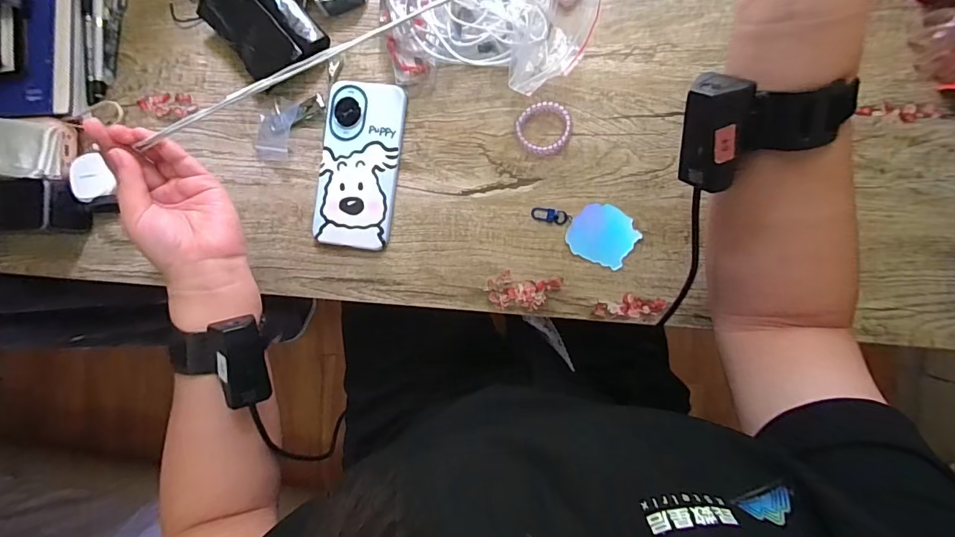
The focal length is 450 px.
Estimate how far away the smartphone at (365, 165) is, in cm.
45.3
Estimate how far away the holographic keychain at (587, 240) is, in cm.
42.7
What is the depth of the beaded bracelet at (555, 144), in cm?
43.0
